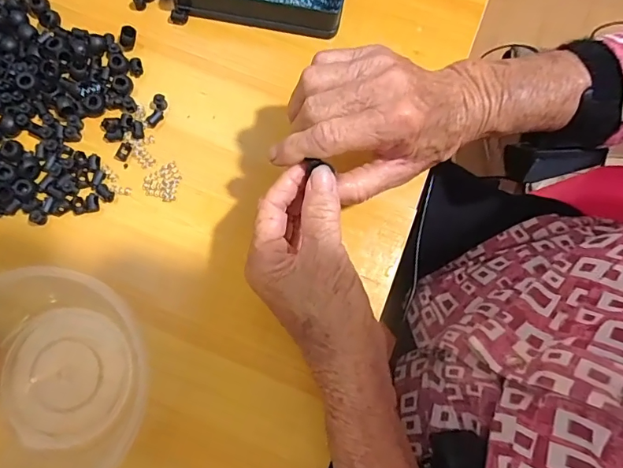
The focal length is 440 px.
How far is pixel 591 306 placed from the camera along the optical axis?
0.271 metres

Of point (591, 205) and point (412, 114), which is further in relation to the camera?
point (591, 205)

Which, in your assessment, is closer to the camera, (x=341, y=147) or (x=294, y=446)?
(x=341, y=147)

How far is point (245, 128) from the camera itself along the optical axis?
0.361 meters

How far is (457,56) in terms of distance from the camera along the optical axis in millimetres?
396

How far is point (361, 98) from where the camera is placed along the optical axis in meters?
0.261

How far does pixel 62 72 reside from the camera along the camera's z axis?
1.145 feet

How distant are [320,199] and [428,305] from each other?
183 millimetres

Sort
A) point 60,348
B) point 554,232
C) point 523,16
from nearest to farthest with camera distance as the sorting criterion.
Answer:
1. point 60,348
2. point 554,232
3. point 523,16

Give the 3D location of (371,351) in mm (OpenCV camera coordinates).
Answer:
(31, 65, 251)

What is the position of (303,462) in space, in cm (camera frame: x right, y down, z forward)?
(-0.8, 15.9, 31.6)

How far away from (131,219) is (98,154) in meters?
0.063

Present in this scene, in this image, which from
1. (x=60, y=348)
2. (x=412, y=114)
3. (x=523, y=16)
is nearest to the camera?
(x=412, y=114)

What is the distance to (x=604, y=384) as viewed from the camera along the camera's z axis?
0.772 feet

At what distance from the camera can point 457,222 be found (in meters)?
0.436

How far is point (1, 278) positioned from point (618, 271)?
37.3 cm

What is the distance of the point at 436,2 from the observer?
1.318ft

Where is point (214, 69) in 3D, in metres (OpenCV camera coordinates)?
(-0.086, -0.143, 0.370)

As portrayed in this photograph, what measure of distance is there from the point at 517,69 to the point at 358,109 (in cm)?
12.5

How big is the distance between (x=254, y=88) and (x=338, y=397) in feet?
0.834

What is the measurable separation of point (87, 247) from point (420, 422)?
0.292 meters

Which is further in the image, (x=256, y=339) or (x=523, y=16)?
(x=523, y=16)

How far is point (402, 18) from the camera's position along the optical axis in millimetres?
397
